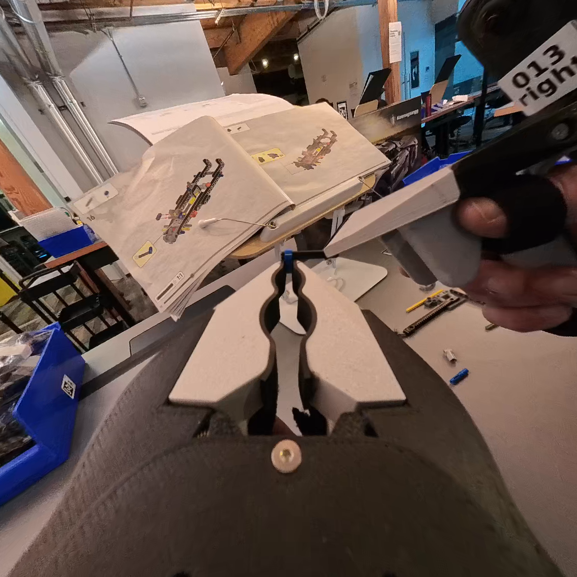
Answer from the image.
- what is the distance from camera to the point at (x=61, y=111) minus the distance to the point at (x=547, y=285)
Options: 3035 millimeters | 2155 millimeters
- 3035 millimeters
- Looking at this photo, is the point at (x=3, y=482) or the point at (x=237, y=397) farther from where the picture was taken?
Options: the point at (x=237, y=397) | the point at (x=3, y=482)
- the point at (x=3, y=482)
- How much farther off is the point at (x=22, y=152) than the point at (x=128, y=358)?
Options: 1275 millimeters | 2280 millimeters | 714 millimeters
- 2280 millimeters
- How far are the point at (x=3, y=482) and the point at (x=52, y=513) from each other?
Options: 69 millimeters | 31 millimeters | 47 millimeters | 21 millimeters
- 69 millimeters
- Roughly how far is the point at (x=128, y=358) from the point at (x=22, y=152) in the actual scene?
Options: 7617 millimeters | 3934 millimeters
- 3934 millimeters
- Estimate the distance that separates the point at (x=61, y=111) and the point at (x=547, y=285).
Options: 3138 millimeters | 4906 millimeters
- 4906 millimeters
